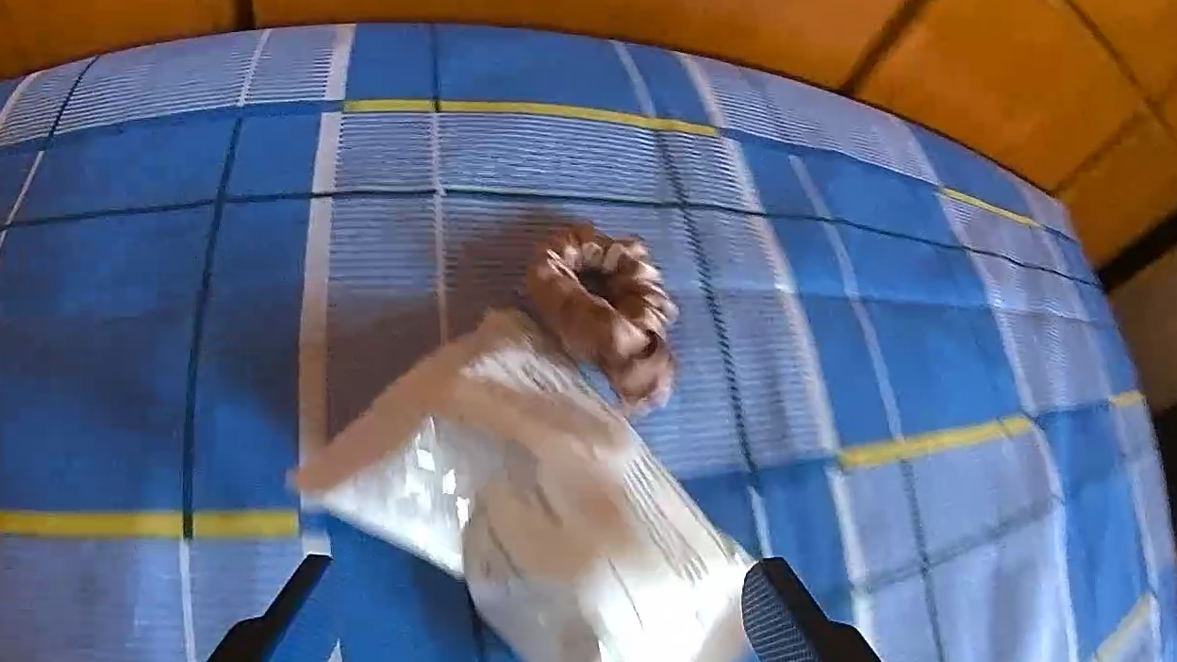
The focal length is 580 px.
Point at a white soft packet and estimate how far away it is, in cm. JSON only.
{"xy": [492, 465], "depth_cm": 13.2}
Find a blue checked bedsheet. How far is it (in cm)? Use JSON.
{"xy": [89, 299], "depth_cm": 14.6}
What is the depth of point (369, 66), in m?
0.209
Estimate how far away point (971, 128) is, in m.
0.348
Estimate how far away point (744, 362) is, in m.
0.198
